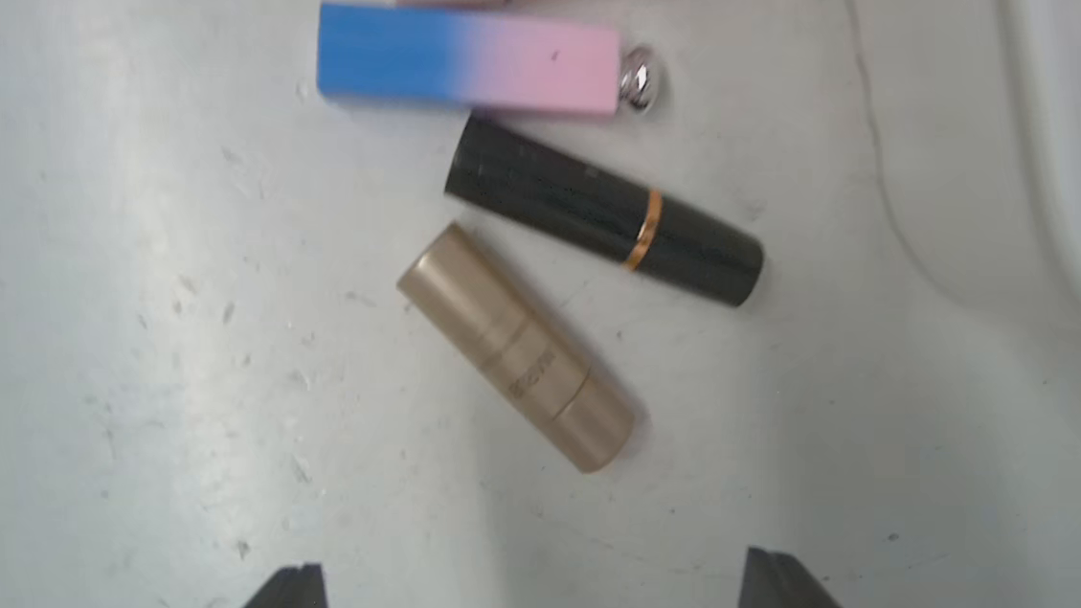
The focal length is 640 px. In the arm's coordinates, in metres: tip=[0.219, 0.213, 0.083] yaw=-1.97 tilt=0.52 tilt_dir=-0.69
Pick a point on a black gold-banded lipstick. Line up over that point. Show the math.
Black gold-banded lipstick: pixel (512, 177)
Where the gripper would land: (458, 430)
Error right in the image: about 0.010 m
Error up in the image: about 0.061 m
Image right, in the arm's axes = (cos(yaw), sin(yaw)) = (cos(-1.97), sin(-1.97)) = (-0.389, -0.921)
Image up, in the arm's axes = (-sin(yaw), cos(yaw)) = (0.921, -0.389)
Move = error right * image right + error up * image up = 0.010 * (-0.389, -0.921) + 0.061 * (0.921, -0.389) = (0.052, -0.033) m
Target = tip + move = (0.219, 0.213) + (0.052, -0.033) = (0.271, 0.180) m
Length of the move = sqrt(0.052^2 + (-0.033)^2) = 0.062 m
Lined up already (within 0.02 m)? 0.062 >= 0.02, so no
